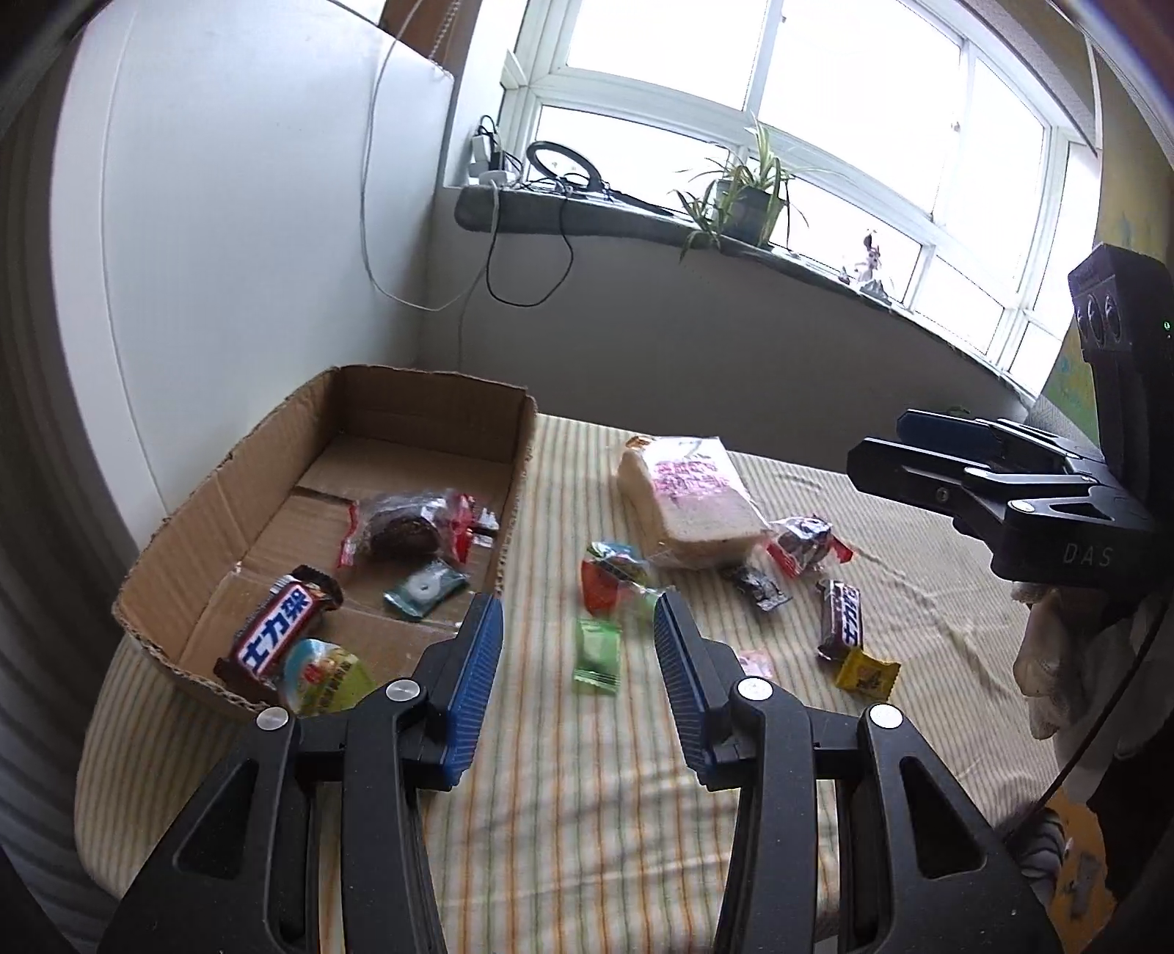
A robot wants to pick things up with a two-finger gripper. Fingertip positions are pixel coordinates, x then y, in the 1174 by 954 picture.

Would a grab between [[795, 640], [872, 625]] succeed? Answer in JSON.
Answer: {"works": true}

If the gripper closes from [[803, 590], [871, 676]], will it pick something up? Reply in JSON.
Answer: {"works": false, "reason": "finger_hits_object"}

